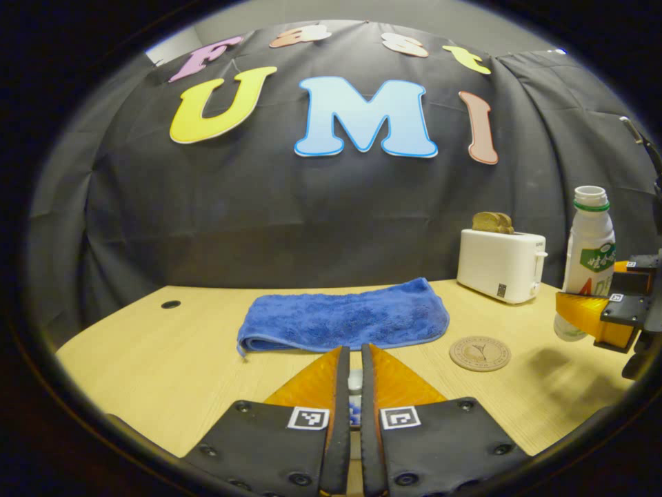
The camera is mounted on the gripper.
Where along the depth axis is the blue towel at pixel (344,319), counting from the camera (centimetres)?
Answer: 35.6 cm
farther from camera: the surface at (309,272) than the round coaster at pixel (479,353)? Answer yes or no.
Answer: yes
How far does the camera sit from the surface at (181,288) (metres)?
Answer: 0.632 m
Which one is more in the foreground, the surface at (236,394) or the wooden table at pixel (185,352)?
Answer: the surface at (236,394)
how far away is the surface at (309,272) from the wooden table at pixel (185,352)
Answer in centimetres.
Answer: 41.2 cm
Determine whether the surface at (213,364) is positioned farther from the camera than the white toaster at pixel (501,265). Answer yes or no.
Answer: no
